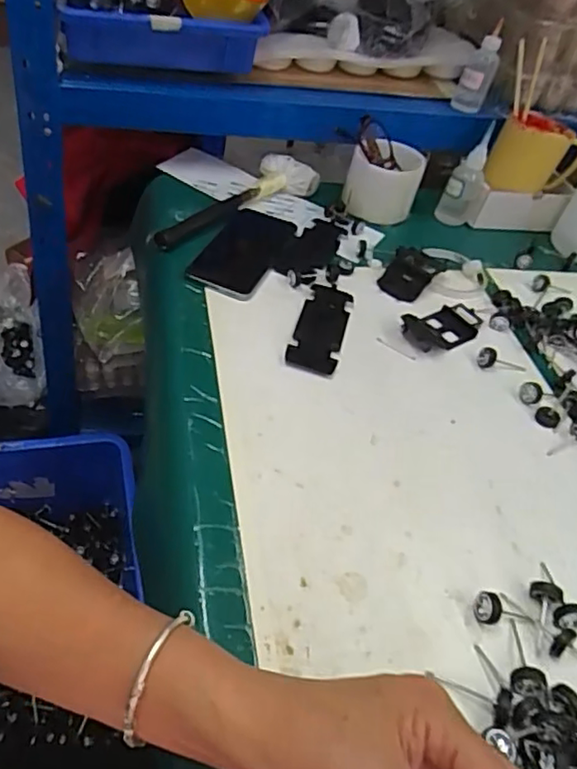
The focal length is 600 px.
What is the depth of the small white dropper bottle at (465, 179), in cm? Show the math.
Opposite edges: (495, 121), (440, 222)
Real size ≈ 14.7 cm
Size in the image = √((495 - 440)² + (222 - 121)²) = 115 px
Depth = focal length · real size / size in the image = 600 · 14.7 / 115 = 76.7 cm
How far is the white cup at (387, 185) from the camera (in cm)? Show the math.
Opposite edges: (394, 142), (370, 224)
Real size ≈ 10.8 cm
Size in the image = √((394 - 370)² + (224 - 142)²) = 85 px
Depth = focal length · real size / size in the image = 600 · 10.8 / 85 = 76.2 cm
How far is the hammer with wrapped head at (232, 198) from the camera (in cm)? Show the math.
Opposite edges: (153, 237), (320, 208)
Real size ≈ 20.3 cm
Size in the image = √((320 - 153)² + (237 - 208)²) = 169 px
Depth = focal length · real size / size in the image = 600 · 20.3 / 169 = 72.1 cm
